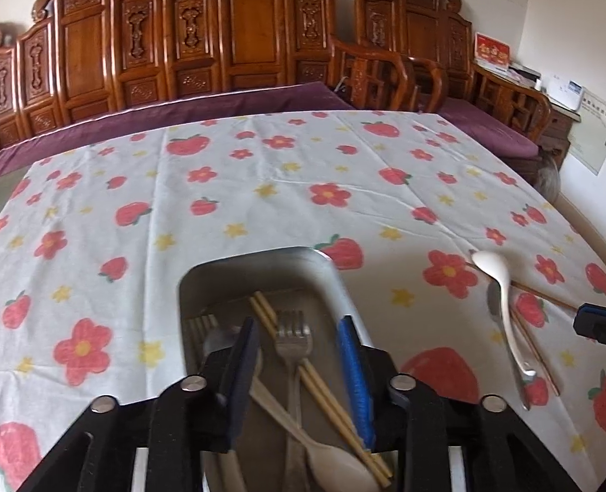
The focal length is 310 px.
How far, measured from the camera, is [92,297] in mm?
258

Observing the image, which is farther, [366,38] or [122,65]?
[366,38]

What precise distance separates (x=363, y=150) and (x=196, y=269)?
1.264 feet

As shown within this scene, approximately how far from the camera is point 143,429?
0.196 feet

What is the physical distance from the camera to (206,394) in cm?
7.3

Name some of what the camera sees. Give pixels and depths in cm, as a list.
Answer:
- grey metal tray (323, 290): 27.0 cm
- tablecloth (250, 189): 40.2 cm
- fork (292, 359): 22.1 cm
- white spoon (502, 304): 27.5 cm

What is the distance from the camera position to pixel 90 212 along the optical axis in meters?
0.35

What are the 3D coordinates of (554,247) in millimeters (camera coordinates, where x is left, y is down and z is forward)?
(-397, 2, 363)

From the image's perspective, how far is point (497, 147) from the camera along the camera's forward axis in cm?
90.4

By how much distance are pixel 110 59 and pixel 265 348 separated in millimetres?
1262

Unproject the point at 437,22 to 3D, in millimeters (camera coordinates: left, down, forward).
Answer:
(-673, -1115, 1118)

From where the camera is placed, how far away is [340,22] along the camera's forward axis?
3.568 feet

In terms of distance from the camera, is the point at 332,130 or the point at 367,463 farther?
the point at 332,130

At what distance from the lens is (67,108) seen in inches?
35.07

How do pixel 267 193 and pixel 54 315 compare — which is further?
pixel 267 193

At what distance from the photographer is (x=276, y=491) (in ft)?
0.52

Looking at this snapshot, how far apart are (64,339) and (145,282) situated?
0.11 meters

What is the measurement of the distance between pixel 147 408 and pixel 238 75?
1.26 metres
